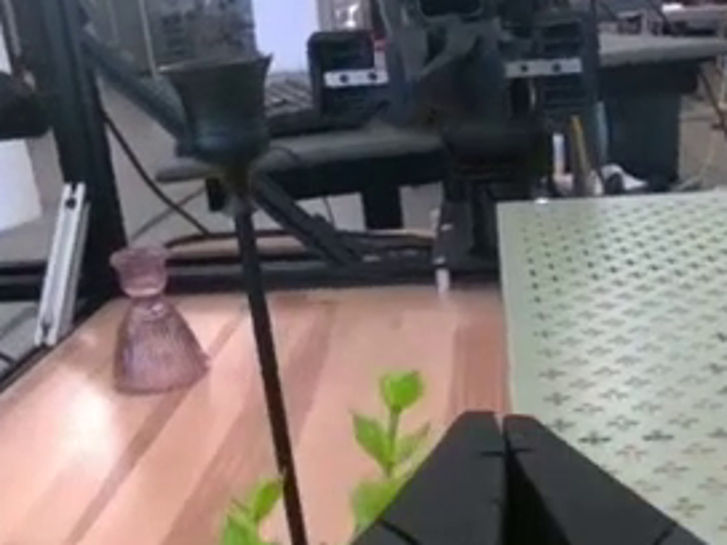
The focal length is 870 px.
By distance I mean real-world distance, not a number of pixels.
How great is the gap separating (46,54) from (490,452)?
2.473 ft

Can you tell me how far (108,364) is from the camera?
0.668 meters

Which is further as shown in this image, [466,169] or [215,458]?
[466,169]

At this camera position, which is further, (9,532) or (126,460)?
(126,460)

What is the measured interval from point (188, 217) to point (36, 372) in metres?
0.316

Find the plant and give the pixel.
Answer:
(402, 452)

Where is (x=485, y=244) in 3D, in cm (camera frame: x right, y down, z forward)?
(10.9, -2.4, 77.0)

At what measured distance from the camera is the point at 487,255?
0.767m

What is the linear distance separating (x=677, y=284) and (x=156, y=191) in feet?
2.210

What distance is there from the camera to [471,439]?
0.314 feet

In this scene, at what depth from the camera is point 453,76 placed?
550 millimetres

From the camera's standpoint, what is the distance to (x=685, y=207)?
40.9 centimetres

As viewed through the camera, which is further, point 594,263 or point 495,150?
point 495,150

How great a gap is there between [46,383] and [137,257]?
12.1 centimetres

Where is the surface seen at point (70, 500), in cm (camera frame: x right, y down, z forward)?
(-16.0, 12.6, 48.4)

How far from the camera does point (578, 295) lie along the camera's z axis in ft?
1.021

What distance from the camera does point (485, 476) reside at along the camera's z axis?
0.084 meters

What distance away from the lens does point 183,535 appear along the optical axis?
17.26 inches
